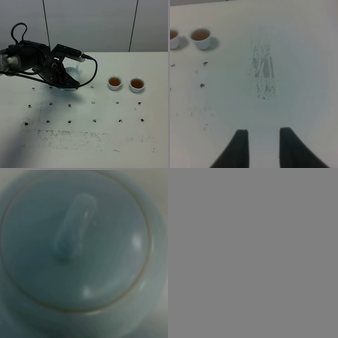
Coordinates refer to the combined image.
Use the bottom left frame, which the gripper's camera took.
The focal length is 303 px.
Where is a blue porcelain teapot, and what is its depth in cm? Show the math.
Location: (73, 249)
Endpoints: (20, 332), (128, 178)
Apparent span = √((128 - 20)² + (332 - 178)²) = 188 px
Real span ≈ 10.5 cm
Distance = focal length × real span / apparent span = 303 × 10.5 / 188 = 16.9 cm
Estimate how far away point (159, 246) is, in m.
0.173
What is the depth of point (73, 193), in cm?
16.7
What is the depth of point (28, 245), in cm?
16.4
